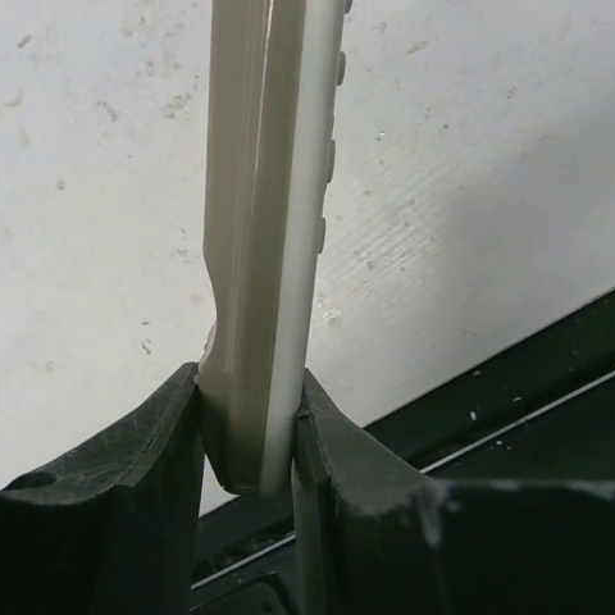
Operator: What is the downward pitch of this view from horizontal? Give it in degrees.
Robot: 72°
